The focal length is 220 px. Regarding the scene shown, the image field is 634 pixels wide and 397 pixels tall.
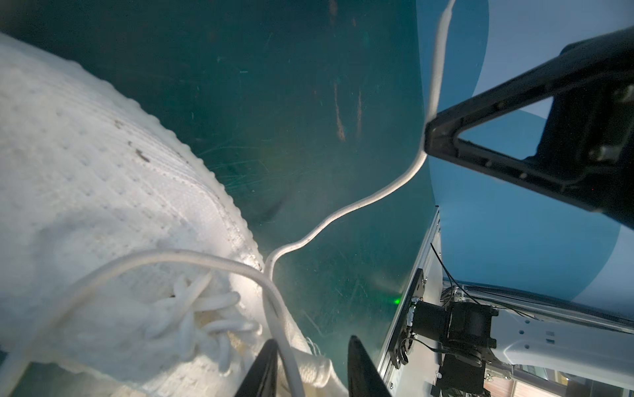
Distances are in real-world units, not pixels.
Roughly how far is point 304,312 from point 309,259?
1.85 inches

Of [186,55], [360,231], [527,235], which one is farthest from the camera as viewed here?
[527,235]

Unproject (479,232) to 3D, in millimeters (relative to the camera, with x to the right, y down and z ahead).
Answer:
(445, 38, 590)

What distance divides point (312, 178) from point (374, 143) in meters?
0.140

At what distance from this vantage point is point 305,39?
188 mm

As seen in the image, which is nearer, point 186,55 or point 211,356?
point 211,356

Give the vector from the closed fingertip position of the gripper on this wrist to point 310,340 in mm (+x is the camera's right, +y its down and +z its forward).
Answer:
(-1, 64, 127)

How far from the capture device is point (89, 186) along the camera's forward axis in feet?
0.235

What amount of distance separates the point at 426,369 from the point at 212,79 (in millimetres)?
815

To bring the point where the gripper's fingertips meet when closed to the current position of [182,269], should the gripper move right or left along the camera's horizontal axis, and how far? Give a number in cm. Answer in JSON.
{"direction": "left", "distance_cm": 5.2}

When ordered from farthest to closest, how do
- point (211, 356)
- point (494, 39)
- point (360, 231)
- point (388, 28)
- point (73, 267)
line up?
point (494, 39), point (388, 28), point (360, 231), point (211, 356), point (73, 267)

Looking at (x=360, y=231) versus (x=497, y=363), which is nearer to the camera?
(x=360, y=231)

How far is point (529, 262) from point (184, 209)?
2.589ft

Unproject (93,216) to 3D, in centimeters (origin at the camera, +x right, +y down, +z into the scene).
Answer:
(-7.1, 0.0, 7.2)

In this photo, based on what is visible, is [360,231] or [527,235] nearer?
[360,231]

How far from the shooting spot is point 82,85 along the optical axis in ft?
0.240

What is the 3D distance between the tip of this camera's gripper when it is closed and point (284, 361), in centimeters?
1.6

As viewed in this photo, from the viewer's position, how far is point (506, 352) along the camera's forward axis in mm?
330

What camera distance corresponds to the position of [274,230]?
17.6 cm

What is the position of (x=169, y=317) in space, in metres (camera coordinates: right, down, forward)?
(-0.053, 0.035, 0.083)

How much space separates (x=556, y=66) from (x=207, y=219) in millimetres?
165

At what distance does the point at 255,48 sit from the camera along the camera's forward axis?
152 millimetres

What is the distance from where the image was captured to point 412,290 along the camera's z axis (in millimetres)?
464

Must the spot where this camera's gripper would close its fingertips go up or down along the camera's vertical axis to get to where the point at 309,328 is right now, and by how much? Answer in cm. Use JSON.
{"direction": "down", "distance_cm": 5.2}

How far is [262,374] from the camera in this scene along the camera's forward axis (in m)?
0.072

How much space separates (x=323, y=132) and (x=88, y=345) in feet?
0.662

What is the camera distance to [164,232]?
0.087m
